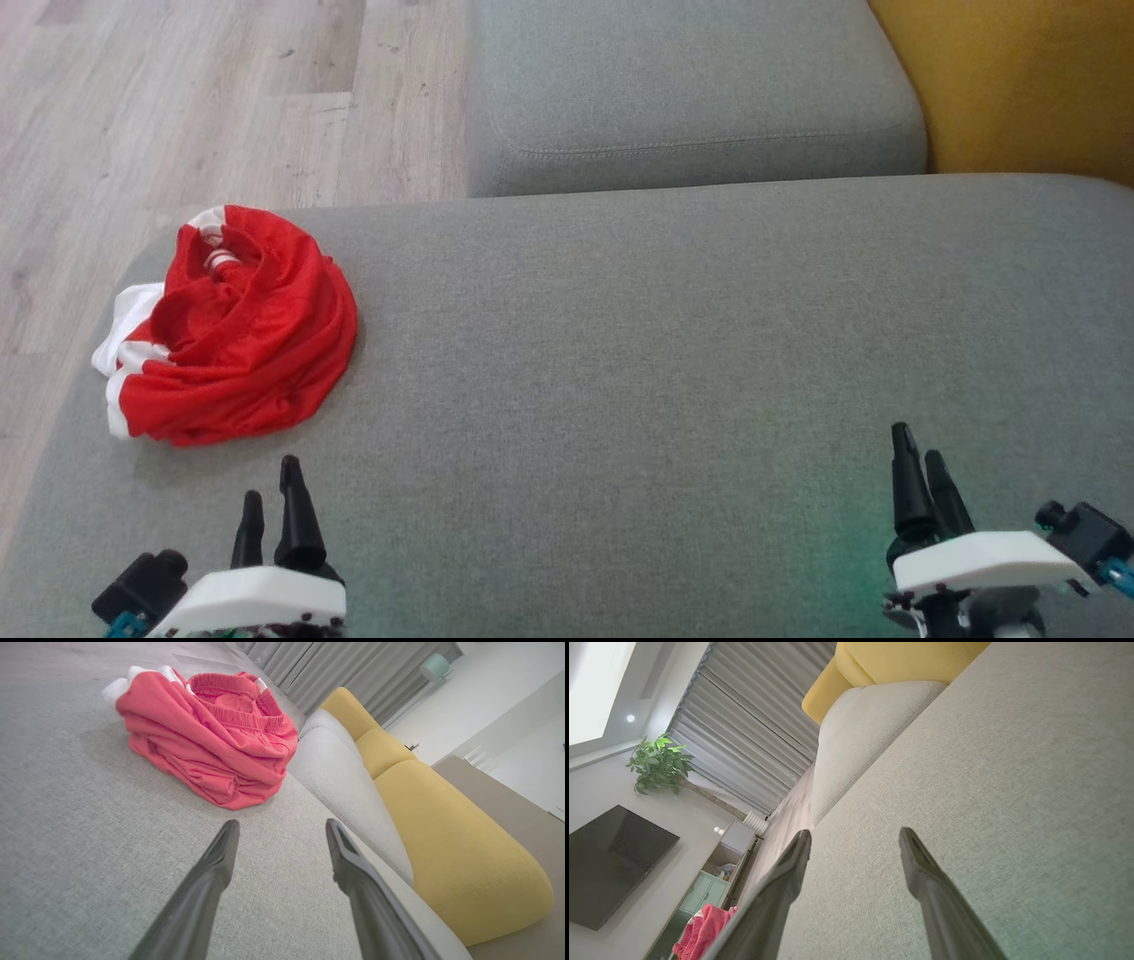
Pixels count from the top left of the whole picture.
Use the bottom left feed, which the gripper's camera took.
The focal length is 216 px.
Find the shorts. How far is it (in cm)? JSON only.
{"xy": [212, 735], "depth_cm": 19.8}
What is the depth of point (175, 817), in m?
0.192
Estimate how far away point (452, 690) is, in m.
2.348
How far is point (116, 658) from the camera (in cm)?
94.0
